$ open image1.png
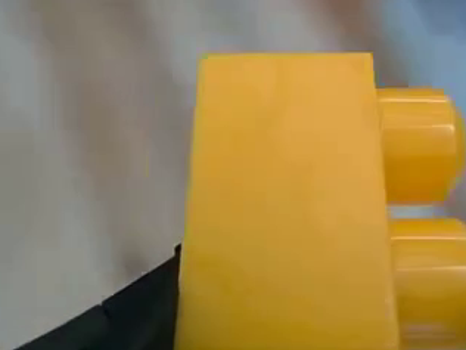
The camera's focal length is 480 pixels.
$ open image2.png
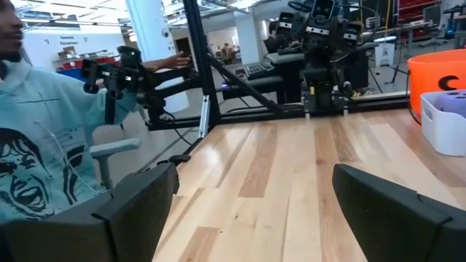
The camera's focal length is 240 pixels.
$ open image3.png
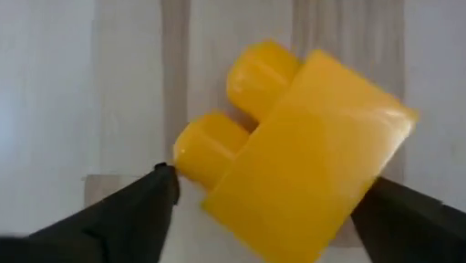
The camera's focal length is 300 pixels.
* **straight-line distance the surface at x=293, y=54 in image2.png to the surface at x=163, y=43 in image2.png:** 258 centimeters
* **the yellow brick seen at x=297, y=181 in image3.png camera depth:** 8 centimeters
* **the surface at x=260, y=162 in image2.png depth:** 51 centimeters
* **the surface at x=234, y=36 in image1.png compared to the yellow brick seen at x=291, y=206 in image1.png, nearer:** the yellow brick seen at x=291, y=206 in image1.png
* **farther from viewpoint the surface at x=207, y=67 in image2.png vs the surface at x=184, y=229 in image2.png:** the surface at x=207, y=67 in image2.png
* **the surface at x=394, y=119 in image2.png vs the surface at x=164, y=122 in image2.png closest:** the surface at x=394, y=119 in image2.png
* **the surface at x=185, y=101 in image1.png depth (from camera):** 28 centimeters
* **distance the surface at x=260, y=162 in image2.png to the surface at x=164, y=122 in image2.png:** 50 centimeters
